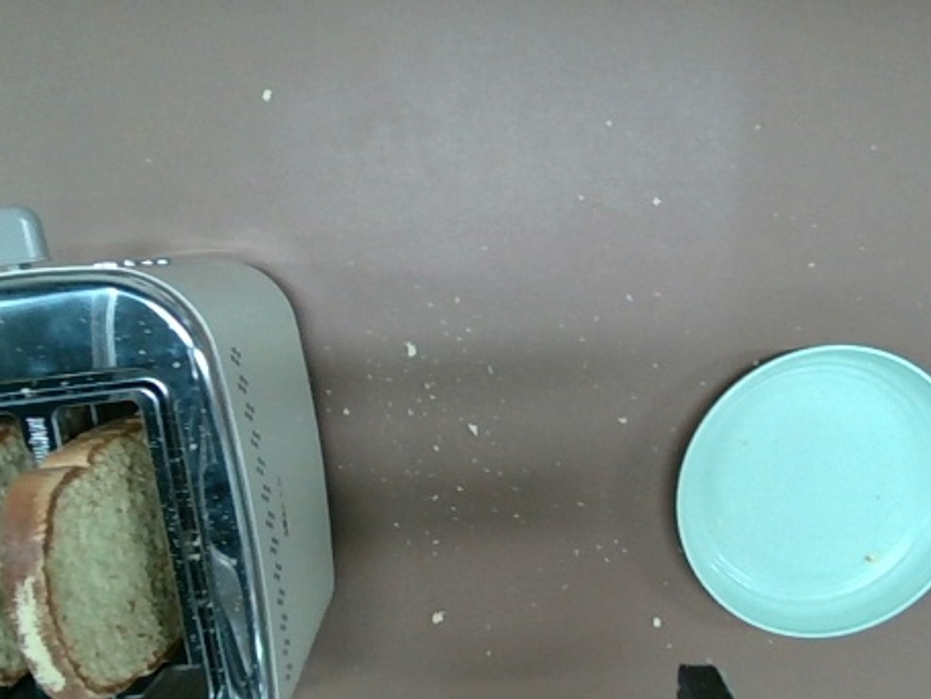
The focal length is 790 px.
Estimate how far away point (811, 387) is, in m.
0.52
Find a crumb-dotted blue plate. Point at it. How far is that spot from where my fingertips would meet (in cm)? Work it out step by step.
Where the fingertips would meet: pixel (447, 682), depth ≈ 16.4 cm
Crumb-dotted blue plate: pixel (827, 475), depth ≈ 52.9 cm
Ahead = object depth - fingertip depth = 52.9 - 16.4 = 36.5 cm
Right of the fingertips ≈ 23.2 cm
Down from the fingertips ≈ 0.0 cm
Distance = √(ahead² + right² + down²) = √(36.5² + 23.2² + 0.0²) = 43.2 cm
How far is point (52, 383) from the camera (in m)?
0.33
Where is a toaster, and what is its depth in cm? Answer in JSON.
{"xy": [47, 348], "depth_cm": 31.9}
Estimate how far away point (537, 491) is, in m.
0.53
